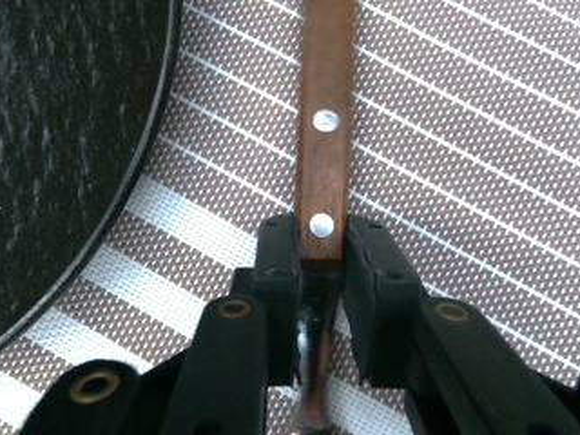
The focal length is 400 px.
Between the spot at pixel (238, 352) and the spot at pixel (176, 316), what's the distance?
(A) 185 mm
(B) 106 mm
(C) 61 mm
C
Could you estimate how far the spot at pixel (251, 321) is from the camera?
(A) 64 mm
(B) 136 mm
A
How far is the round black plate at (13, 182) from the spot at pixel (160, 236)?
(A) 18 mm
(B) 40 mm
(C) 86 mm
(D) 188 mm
B
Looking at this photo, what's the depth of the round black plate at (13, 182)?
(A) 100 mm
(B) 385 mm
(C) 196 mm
A
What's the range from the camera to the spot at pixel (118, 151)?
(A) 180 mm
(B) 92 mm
B
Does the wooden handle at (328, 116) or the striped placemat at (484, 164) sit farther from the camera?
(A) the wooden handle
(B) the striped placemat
B
